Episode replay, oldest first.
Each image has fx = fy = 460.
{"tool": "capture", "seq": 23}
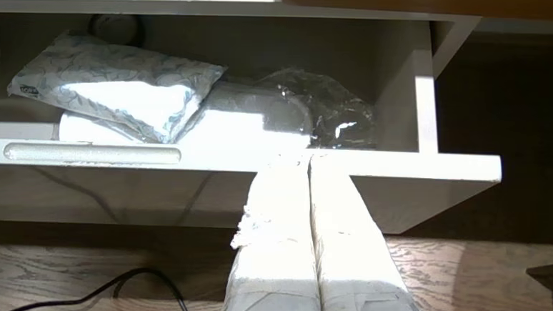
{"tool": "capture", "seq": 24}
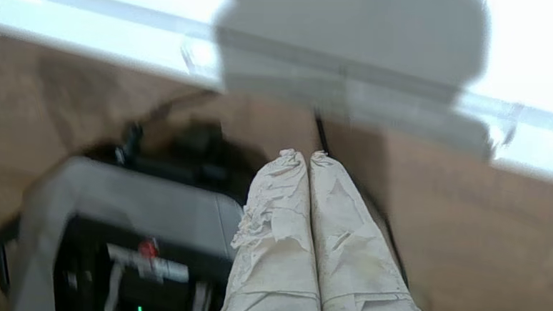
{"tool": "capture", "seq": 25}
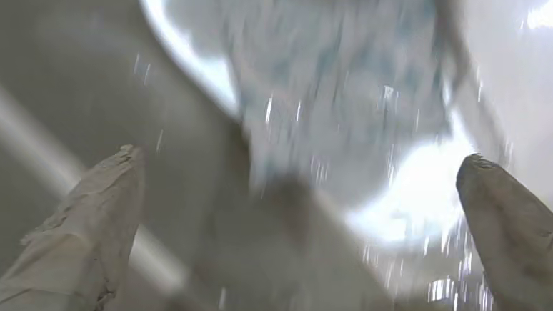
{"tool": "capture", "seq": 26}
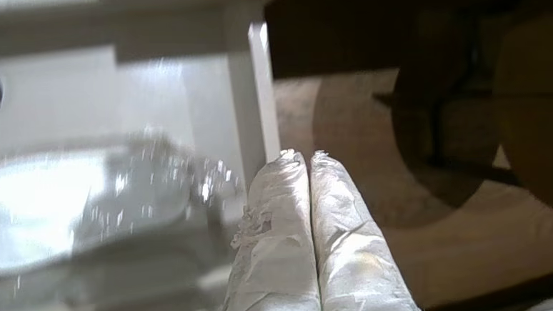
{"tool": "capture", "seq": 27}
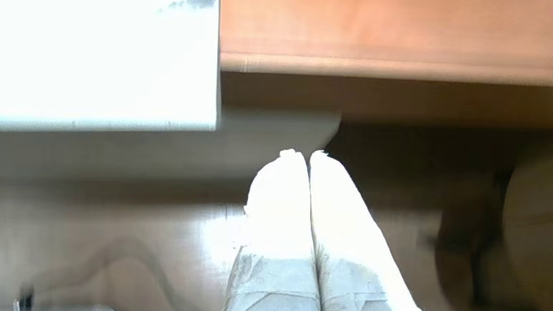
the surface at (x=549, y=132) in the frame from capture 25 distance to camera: 0.280 m
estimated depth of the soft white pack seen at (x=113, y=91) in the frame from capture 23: 0.453 m
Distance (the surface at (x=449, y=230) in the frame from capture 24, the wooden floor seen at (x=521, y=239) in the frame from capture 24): 0.114 m
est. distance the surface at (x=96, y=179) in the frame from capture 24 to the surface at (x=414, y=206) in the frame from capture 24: 0.512 m
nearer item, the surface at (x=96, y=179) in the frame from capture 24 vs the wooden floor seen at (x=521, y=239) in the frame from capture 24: The surface at (x=96, y=179) in the frame from capture 24
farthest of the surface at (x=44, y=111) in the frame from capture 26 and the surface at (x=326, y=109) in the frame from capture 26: The surface at (x=326, y=109) in the frame from capture 26
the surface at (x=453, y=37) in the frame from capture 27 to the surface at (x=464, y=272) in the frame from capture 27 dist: 0.841 m
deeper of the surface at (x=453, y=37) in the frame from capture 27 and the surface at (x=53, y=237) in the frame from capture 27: The surface at (x=53, y=237) in the frame from capture 27
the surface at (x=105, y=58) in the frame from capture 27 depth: 0.609 m
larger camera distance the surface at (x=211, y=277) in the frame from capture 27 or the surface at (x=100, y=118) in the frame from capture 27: The surface at (x=211, y=277) in the frame from capture 27
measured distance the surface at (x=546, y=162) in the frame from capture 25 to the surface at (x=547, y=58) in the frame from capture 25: 0.072 m
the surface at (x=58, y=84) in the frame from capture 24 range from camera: 0.869 m
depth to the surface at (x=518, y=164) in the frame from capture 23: 0.907 m
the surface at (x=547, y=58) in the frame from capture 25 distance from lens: 0.256 m
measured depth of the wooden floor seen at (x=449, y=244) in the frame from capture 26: 1.134 m
